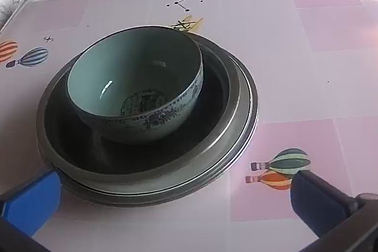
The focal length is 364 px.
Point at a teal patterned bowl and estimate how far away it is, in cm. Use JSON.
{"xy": [137, 84], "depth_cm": 34.4}
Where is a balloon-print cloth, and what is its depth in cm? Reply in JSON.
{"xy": [363, 93], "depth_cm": 32.8}
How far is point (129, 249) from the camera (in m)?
0.25
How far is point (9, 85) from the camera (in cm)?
43.1
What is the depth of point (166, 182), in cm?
24.2
